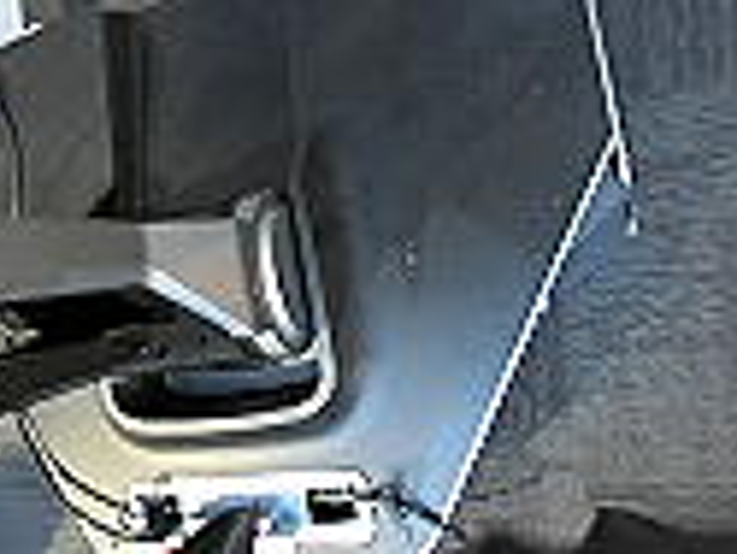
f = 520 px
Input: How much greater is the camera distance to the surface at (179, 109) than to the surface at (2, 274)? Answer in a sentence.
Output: How much farther the surface at (179, 109) is than the surface at (2, 274) from the camera: 0.321 m.
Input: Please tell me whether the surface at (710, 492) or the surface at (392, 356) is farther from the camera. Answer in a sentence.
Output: Looking at the surface at (710, 492) and the surface at (392, 356), the one further back is the surface at (710, 492).
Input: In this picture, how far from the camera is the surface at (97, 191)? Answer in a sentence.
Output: Along the camera's viewing axis, the surface at (97, 191) is 0.480 m out.
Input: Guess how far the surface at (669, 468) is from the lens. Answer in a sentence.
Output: The distance from the camera to the surface at (669, 468) is 0.642 m.
